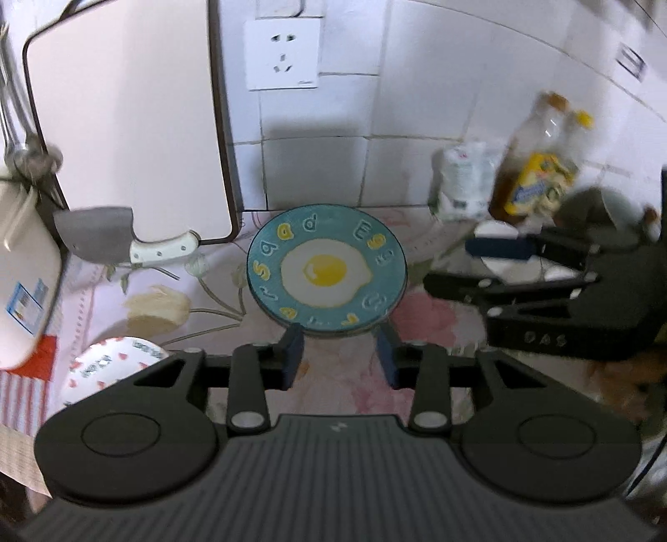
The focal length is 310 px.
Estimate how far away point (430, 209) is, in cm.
52.9
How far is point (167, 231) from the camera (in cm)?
40.7
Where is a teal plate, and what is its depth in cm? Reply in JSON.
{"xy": [327, 269], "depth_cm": 40.6}
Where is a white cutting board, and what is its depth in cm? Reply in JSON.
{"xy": [119, 78], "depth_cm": 24.9}
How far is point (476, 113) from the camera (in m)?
0.40
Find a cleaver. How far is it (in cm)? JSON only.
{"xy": [98, 234], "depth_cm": 36.9}
